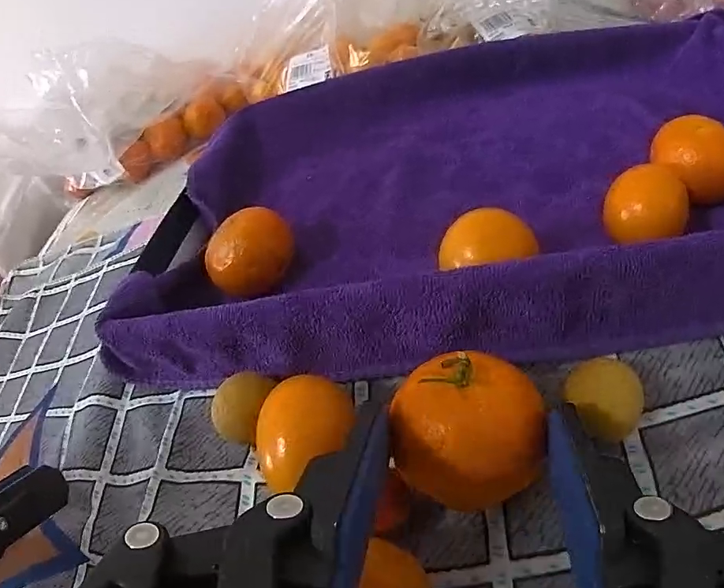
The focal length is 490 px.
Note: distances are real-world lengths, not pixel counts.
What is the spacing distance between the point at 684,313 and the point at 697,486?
0.174 feet

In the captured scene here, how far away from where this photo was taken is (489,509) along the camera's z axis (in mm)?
121

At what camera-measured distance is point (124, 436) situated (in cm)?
19.4

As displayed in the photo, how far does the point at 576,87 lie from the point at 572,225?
0.421ft

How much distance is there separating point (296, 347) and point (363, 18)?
0.30 m

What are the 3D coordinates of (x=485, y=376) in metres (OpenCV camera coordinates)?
(0.028, 0.019, 0.107)

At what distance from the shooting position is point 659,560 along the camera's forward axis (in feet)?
0.18

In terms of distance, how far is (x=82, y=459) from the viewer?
0.19m

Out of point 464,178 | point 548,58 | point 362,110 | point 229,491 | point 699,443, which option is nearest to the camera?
point 699,443

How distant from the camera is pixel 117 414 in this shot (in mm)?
206

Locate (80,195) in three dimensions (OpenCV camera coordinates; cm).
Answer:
(-31.3, -10.3, 45.8)

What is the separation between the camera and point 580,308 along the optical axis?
0.426ft

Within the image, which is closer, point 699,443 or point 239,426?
point 699,443

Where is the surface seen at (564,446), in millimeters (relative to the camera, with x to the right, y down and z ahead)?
(42, 33, 93)

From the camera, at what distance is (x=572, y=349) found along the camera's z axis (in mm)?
138

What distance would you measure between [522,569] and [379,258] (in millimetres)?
135

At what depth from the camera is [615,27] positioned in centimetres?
23.6

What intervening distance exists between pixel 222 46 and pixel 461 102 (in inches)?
12.26

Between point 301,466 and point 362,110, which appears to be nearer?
point 301,466

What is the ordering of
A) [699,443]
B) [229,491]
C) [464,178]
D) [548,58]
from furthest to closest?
1. [548,58]
2. [464,178]
3. [229,491]
4. [699,443]

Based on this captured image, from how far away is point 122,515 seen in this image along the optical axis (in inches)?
6.40

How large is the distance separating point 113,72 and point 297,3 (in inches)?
6.37

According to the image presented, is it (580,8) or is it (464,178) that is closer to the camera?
(464,178)
